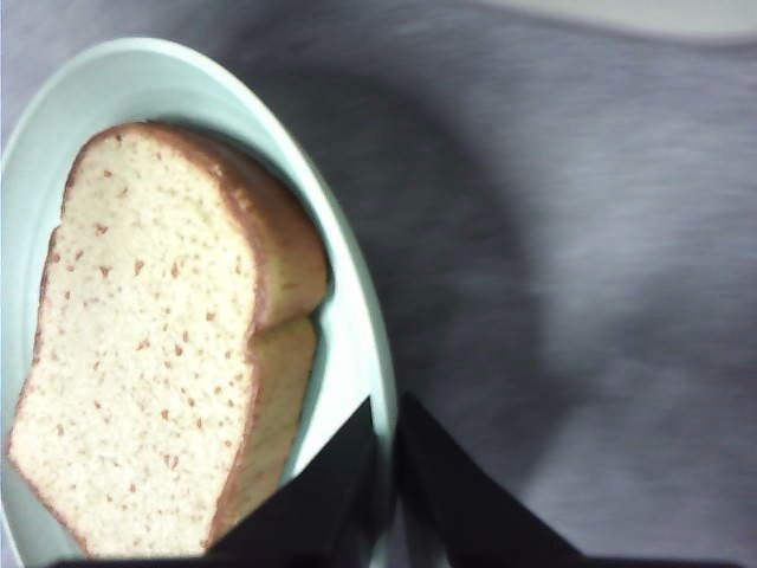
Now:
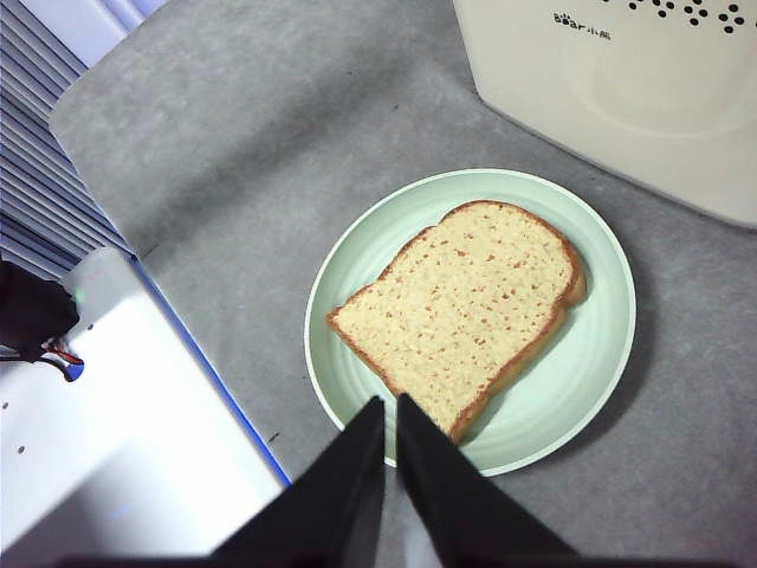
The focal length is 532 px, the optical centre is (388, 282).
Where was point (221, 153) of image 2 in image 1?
out of view
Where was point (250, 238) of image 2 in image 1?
out of view
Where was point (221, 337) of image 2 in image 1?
out of view
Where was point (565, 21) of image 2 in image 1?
out of view
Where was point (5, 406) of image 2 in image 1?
out of view
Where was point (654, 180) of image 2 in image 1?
out of view
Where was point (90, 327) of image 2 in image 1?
out of view
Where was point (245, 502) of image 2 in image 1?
out of view
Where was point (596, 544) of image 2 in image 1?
out of view
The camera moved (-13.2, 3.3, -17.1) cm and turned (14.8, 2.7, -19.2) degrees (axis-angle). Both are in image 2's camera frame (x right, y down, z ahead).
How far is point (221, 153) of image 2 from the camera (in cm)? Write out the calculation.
In image 1: out of view, so can't triangulate
Depth by eye ≈ 50.6 cm
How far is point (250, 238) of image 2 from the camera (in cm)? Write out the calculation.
In image 1: out of view, so can't triangulate
Depth by eye ≈ 44.3 cm
